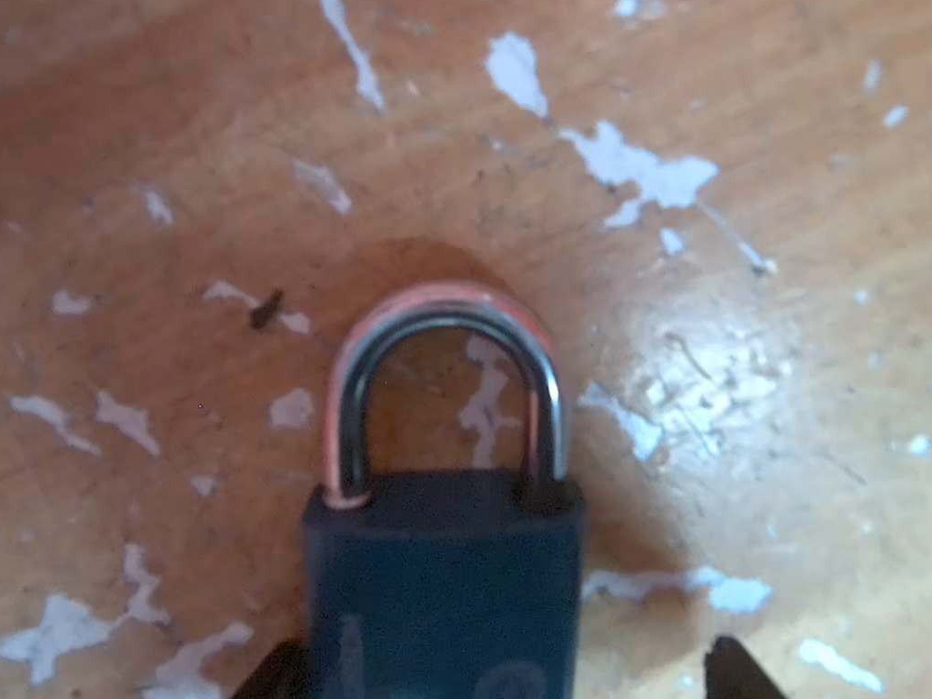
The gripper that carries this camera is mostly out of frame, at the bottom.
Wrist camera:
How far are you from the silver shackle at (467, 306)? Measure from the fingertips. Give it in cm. Looks like 5.5cm.
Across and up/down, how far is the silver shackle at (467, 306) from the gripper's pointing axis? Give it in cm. The gripper should go 0.4cm left and 5.4cm up.
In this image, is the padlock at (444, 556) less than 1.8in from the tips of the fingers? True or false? True.
